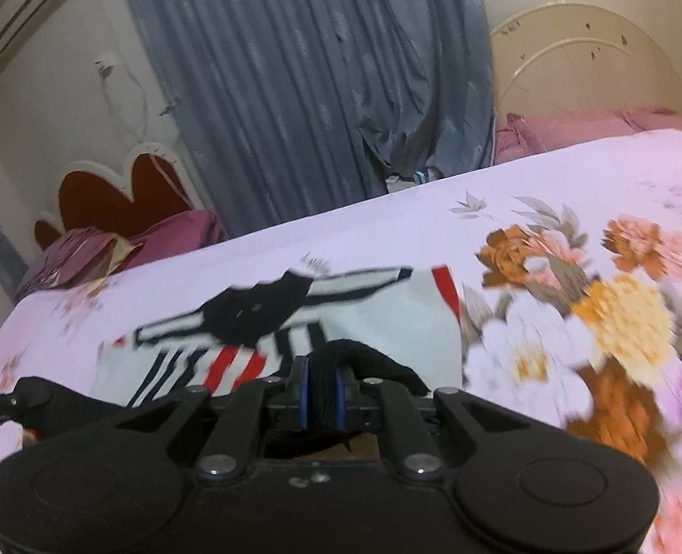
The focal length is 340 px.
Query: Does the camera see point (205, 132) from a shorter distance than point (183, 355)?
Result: no
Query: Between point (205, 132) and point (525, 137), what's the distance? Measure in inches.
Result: 57
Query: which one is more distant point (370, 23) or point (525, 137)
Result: point (525, 137)
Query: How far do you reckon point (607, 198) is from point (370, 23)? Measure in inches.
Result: 47
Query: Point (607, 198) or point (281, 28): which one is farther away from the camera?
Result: point (281, 28)
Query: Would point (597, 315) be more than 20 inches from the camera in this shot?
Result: no
